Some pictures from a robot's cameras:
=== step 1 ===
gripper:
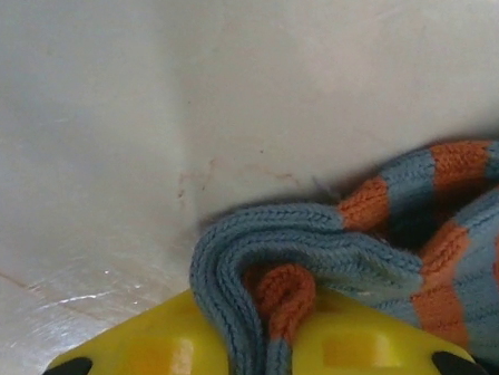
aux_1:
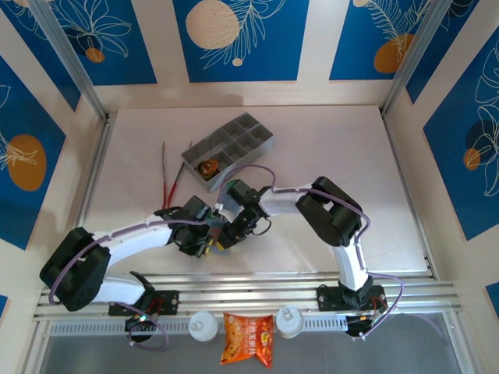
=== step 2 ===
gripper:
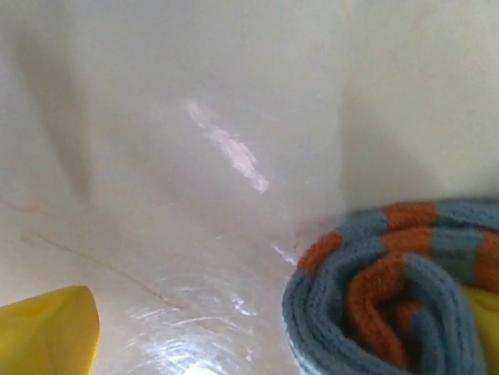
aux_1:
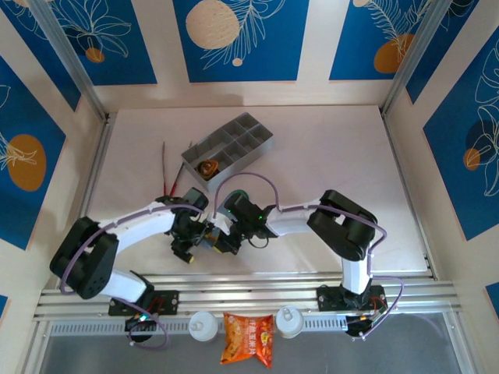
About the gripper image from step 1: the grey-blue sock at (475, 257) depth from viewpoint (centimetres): 8.7
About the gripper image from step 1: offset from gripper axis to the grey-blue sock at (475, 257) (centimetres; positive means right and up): (4.3, 1.4)
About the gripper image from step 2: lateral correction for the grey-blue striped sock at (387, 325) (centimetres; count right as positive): 2.2
